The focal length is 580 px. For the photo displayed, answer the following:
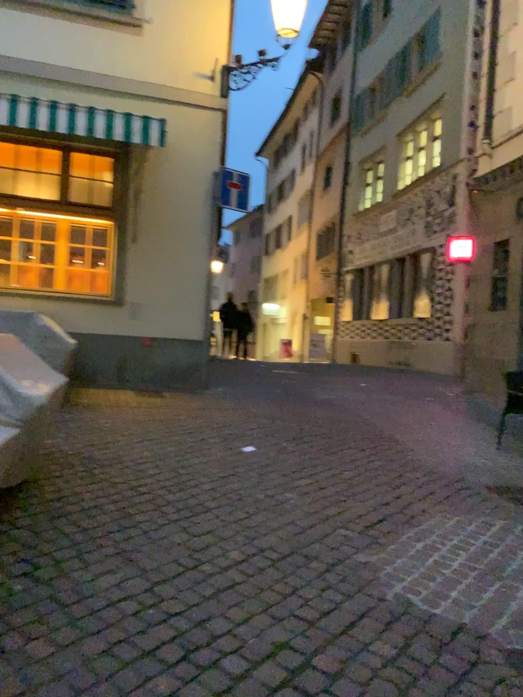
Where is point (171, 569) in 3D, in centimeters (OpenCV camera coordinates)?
(-42, 107, 273)

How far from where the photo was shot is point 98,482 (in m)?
3.76

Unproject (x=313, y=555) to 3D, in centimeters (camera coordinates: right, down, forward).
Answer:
(28, 113, 306)

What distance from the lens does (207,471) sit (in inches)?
168

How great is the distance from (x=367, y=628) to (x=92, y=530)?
1478 millimetres

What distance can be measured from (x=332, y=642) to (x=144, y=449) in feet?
8.68

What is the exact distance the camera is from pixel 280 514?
11.7ft

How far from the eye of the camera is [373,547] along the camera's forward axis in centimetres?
323

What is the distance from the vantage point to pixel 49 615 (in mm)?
2252

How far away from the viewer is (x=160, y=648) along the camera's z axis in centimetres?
213

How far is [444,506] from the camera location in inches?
160

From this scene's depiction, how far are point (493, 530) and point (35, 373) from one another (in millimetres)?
2999

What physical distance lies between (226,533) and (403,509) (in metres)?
1.35

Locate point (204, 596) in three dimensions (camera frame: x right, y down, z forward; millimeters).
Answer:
(-244, 1112, 2527)

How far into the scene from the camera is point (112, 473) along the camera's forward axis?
12.9 ft

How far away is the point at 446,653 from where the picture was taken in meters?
2.29
